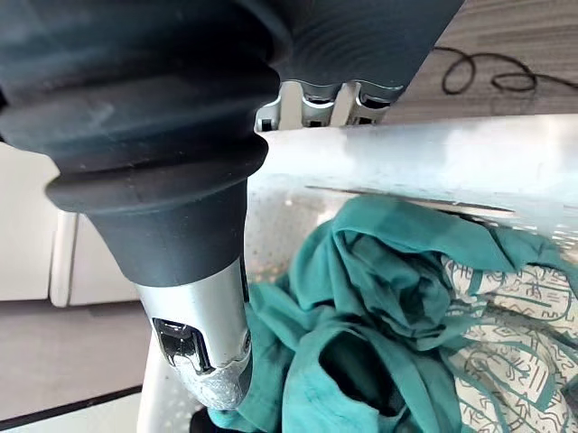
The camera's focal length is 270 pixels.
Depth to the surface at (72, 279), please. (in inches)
Approximately 14.7in.
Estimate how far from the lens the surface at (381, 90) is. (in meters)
0.104m or so.
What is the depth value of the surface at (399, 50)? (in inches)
Depth: 3.1in.
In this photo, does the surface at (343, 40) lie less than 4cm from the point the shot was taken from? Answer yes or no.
no
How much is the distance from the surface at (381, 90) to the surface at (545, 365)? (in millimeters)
~147mm
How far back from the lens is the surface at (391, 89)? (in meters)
About 0.104m.
